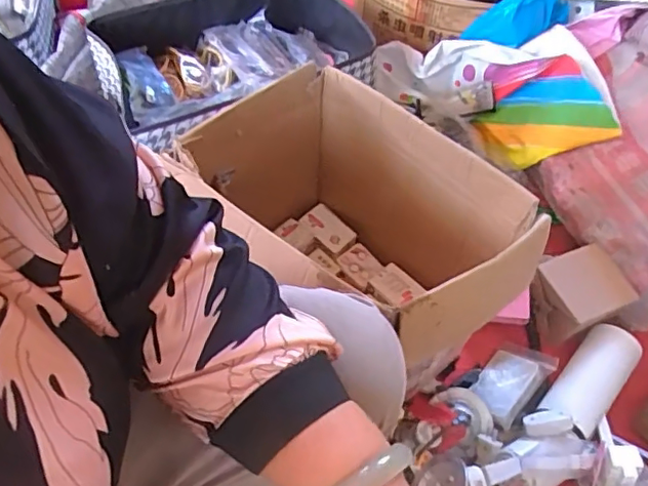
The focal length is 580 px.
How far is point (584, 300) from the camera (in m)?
0.843
